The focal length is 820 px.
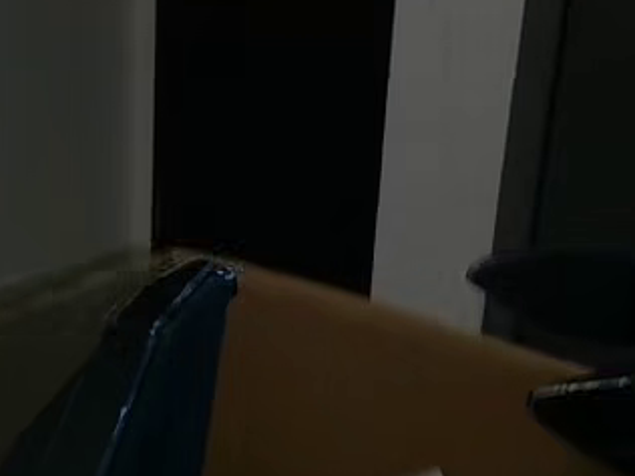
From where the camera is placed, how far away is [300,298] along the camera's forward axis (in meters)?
0.395

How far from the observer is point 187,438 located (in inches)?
3.43

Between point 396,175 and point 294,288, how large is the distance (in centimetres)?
54.5

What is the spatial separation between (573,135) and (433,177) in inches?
7.30

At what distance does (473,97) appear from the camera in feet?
2.838

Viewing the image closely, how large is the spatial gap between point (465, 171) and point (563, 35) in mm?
209

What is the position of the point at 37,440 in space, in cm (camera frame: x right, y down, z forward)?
(-2.5, 1.8, 7.8)

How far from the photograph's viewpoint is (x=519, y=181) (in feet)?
3.036

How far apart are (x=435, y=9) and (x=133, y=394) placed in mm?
835

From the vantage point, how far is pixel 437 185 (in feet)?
2.976

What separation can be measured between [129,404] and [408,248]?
870mm

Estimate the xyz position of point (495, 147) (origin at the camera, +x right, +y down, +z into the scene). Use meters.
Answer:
(0.192, -0.098, 0.872)

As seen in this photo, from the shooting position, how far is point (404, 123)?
2.971ft

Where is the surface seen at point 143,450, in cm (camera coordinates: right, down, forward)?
(-1.6, 1.9, 7.8)

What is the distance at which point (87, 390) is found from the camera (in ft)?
0.270

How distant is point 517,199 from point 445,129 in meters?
0.126

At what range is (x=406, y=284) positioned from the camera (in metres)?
0.951

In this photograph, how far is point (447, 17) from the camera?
0.857 m
